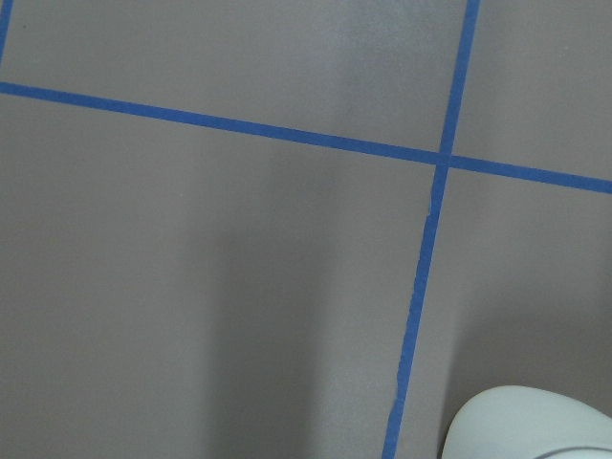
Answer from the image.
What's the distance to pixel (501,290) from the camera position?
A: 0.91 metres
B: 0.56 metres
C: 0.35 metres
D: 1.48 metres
C
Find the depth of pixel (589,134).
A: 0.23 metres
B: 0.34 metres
B
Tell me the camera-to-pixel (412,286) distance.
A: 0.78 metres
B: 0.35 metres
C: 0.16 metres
B
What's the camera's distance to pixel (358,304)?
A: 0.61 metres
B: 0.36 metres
B
